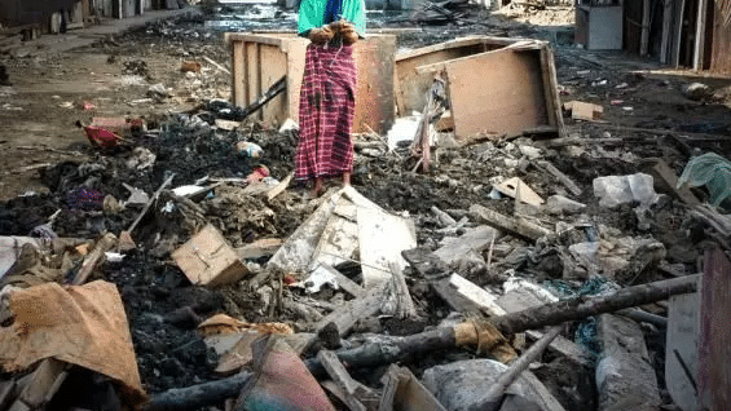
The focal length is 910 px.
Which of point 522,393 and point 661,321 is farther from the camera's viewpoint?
point 661,321

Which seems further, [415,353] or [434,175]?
[434,175]

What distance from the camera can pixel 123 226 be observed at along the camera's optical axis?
6172 mm

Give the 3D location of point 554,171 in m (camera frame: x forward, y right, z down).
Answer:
(7.85, 1.61, -0.29)

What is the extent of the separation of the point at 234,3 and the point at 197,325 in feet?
120

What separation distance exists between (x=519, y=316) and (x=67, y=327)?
77.0 inches

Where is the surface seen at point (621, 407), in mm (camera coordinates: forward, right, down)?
(3308, 920, 728)

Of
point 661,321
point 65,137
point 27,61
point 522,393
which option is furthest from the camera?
point 27,61

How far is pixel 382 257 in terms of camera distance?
5.49m

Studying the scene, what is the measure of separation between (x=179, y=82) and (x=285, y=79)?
6058 millimetres

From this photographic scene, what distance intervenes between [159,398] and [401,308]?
1.58 metres

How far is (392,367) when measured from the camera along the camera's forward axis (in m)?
3.50

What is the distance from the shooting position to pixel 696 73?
52.0 feet

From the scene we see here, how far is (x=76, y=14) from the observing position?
23175 mm

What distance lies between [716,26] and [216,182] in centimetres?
1181

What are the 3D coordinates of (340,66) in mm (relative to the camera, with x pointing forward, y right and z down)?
(6786, -184, -1035)

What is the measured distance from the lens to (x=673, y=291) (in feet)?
13.3

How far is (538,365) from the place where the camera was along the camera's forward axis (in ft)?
12.9

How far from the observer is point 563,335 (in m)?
4.32

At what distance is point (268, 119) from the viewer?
9661 mm

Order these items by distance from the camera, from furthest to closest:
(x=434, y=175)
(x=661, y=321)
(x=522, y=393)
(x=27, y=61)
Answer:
(x=27, y=61) > (x=434, y=175) > (x=661, y=321) > (x=522, y=393)

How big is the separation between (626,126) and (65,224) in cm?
682

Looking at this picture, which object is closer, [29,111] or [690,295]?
[690,295]
